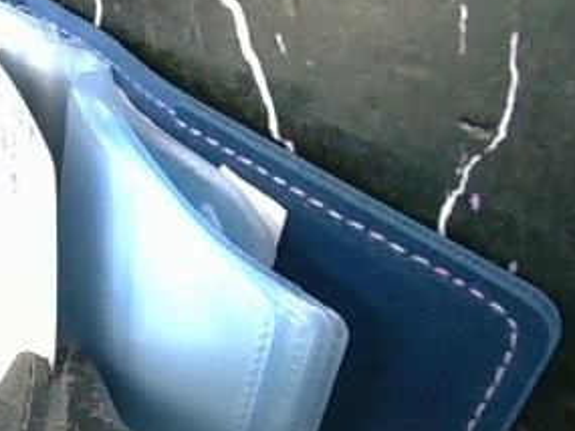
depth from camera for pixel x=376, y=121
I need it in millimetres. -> 114 mm
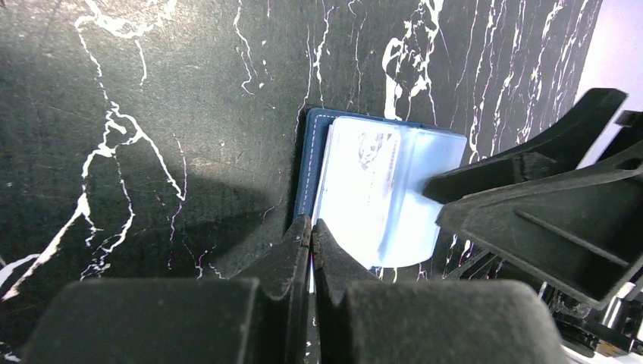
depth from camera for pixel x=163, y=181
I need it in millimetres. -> 120 mm
